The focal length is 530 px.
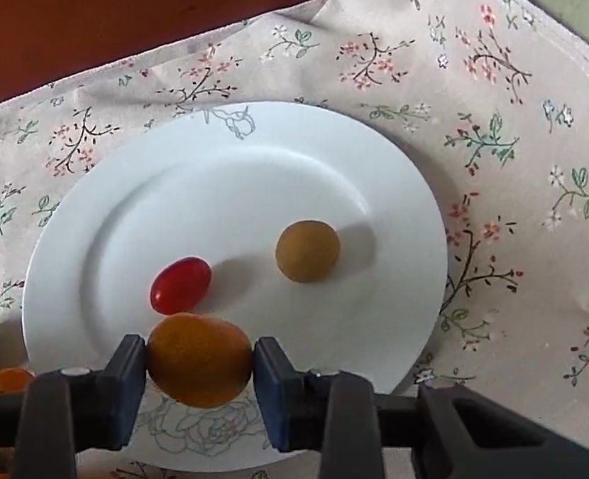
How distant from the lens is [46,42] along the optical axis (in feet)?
1.091

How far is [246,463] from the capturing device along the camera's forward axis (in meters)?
0.181

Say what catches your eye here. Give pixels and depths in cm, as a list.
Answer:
- plate (375,187): 25.7 cm
- red tomato (181,283): 22.9 cm
- orange (201,362): 13.5 cm

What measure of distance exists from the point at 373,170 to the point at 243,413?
0.134 metres

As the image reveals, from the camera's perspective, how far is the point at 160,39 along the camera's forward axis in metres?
0.358

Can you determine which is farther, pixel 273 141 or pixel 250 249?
pixel 273 141

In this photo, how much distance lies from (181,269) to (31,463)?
6.74 inches

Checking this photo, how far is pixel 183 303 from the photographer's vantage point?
0.754 ft

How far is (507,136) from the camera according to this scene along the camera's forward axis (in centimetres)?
26.4

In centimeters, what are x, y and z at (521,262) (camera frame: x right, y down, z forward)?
(10.7, 1.1, 23.2)

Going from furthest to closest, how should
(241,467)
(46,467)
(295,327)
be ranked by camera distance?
(295,327) → (241,467) → (46,467)

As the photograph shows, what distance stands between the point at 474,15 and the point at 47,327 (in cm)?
26.5

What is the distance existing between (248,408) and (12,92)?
310 mm

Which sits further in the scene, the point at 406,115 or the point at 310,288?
the point at 406,115

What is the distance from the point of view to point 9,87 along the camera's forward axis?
35.0 cm

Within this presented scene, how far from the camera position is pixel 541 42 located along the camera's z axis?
0.665ft

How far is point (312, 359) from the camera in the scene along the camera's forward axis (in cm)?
21.3

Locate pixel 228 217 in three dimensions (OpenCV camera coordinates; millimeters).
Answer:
(-33, -11, 267)
